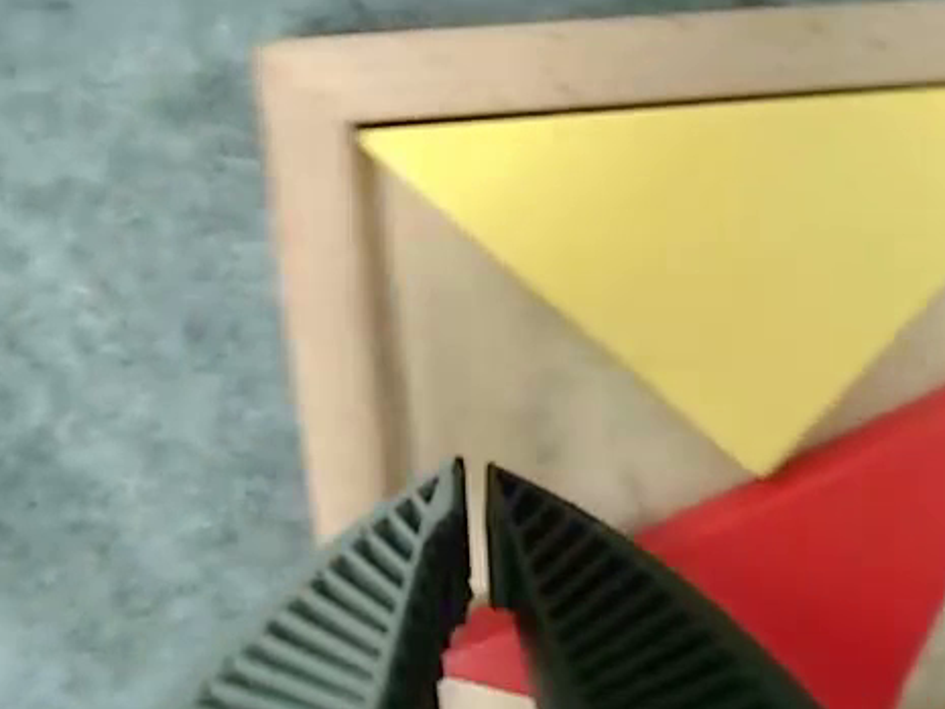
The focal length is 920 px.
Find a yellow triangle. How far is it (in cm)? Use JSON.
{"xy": [742, 248], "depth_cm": 11.9}
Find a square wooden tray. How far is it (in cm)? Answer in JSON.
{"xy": [427, 356], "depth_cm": 12.4}
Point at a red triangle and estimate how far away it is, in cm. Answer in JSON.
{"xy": [834, 555], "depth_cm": 12.9}
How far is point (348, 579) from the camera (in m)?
0.099
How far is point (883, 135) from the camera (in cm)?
11.7
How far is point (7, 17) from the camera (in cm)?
11.3
